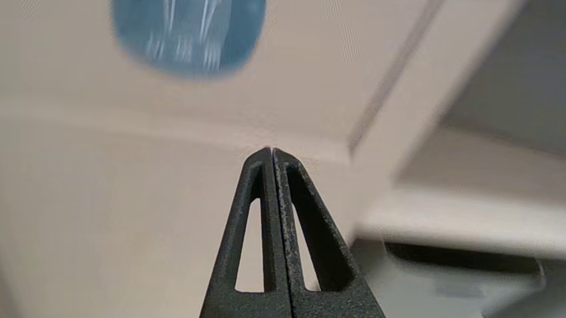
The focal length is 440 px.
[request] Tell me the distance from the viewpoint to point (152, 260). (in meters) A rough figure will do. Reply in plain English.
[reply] Roughly 0.47 m from the viewpoint.
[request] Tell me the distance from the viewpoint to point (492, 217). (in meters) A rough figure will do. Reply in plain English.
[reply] Roughly 0.57 m from the viewpoint.
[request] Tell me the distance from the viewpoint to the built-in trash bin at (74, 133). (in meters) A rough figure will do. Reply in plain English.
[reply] Roughly 0.33 m from the viewpoint.
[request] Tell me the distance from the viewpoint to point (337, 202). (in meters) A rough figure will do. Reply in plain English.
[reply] Roughly 0.43 m from the viewpoint.
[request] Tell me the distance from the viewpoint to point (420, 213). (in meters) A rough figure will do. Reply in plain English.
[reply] Roughly 0.54 m from the viewpoint.
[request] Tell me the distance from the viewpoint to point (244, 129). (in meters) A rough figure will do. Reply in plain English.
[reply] Roughly 0.36 m from the viewpoint.
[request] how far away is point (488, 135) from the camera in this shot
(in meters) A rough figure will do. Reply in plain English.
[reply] Somewhere near 0.68 m.
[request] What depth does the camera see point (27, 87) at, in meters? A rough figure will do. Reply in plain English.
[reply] Its depth is about 0.30 m.
